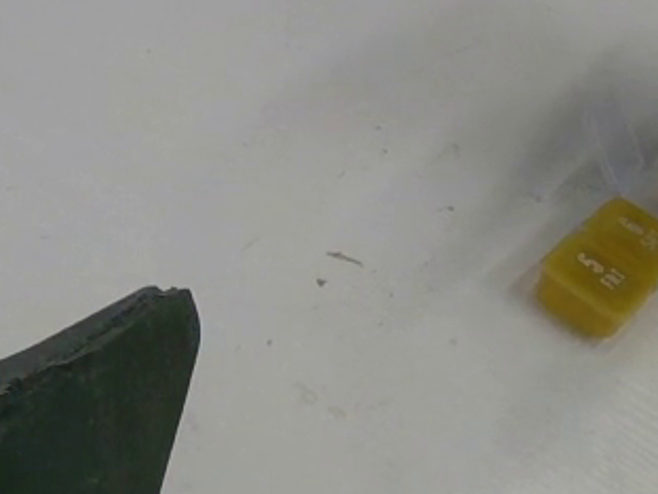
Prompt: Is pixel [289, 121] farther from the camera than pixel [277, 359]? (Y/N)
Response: Y

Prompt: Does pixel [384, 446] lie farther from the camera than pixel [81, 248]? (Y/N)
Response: N

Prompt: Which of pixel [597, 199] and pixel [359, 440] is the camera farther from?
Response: pixel [597, 199]

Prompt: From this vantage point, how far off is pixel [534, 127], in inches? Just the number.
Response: 16.3

